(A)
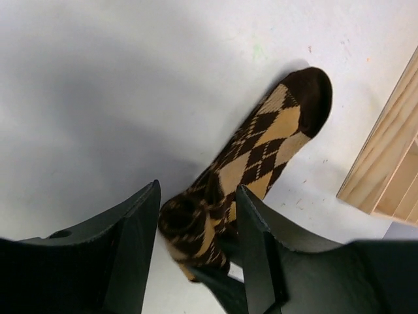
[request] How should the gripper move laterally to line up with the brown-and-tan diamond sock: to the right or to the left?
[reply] Right
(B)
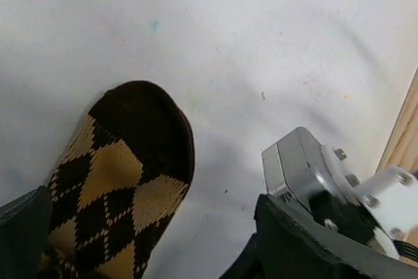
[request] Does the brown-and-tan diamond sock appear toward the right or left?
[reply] Left
